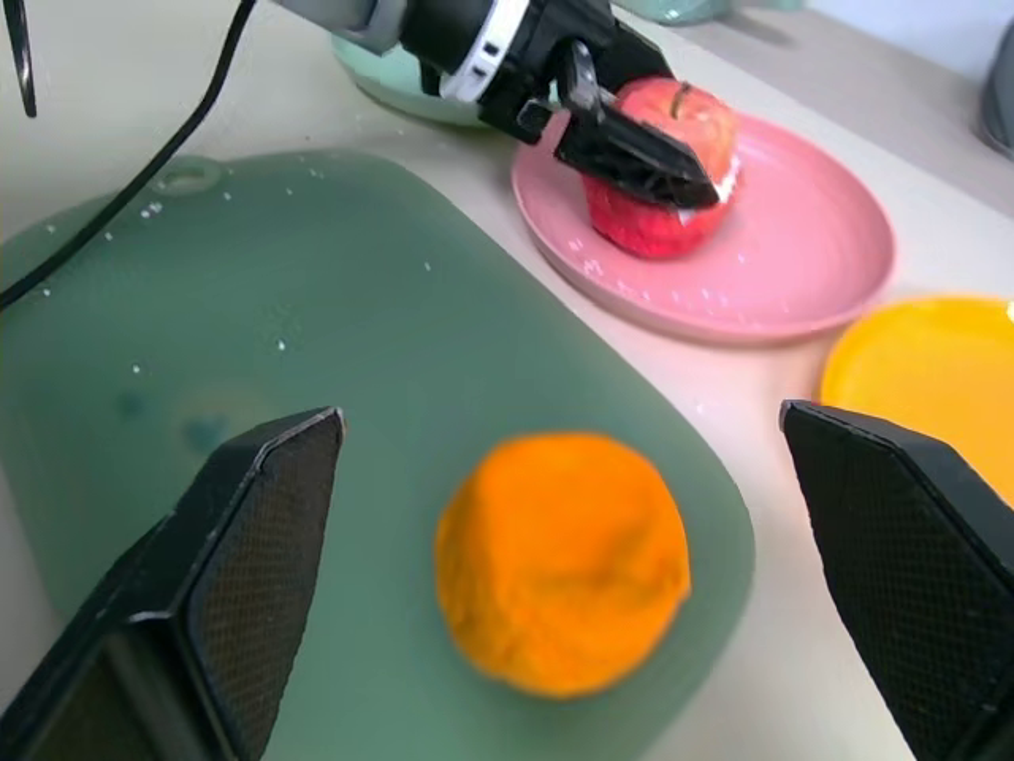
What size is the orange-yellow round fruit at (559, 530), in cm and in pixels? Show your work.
True size ≈ 6.5 cm
Endpoints: (554, 433), (570, 696)
Apparent size = √((570 - 554)² + (696 - 433)²) = 263 px
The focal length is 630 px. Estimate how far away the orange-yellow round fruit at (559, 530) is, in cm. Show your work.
Depth = focal length · true size / apparent size = 630 · 6.5 / 263 = 15.6 cm
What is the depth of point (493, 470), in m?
0.162
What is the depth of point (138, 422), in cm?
22.1
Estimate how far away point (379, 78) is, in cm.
39.3
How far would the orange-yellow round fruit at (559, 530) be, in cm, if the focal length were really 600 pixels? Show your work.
Depth = focal length · true size / apparent size = 600 · 6.5 / 263 = 14.8 cm
